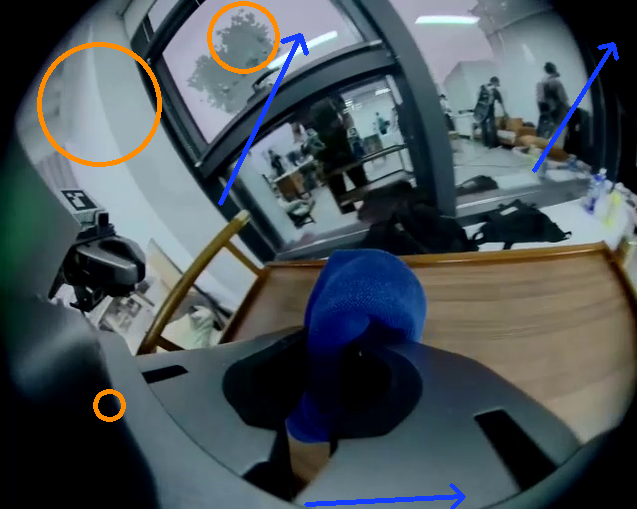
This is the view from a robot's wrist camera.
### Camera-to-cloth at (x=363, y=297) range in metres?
0.08

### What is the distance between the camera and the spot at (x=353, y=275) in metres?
0.09

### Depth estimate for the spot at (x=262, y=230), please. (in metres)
0.87

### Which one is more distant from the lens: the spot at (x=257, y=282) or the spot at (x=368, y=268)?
spot at (x=257, y=282)

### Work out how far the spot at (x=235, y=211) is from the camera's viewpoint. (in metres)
0.72

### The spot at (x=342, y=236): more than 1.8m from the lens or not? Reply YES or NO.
NO

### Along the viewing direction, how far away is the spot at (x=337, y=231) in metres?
0.83

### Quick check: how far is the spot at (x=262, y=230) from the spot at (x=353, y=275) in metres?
0.89

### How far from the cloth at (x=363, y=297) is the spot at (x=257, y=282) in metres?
0.31

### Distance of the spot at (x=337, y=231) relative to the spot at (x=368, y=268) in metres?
0.76

